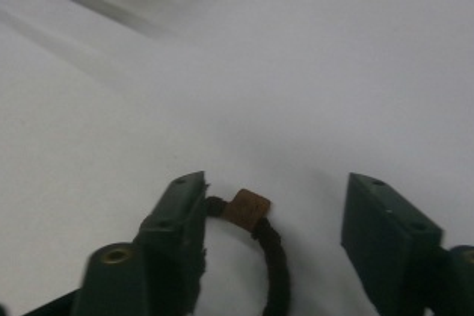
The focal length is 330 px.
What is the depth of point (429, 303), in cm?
7.1
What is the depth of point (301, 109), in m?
0.16
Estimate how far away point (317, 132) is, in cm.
15.3
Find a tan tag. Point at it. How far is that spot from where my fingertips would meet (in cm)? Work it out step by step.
Where the fingertips would meet: at (268, 200), depth ≈ 11.2 cm
Tan tag: at (248, 207), depth ≈ 13.5 cm
Forward = object depth - fingertip depth = 13.5 - 11.2 = 2.3 cm
Right of the fingertips ≈ -0.6 cm
Down from the fingertips ≈ 0.4 cm
Distance = √(forward² + right² + down²) = √(2.3² + (-0.6)² + 0.4²) = 2.4 cm
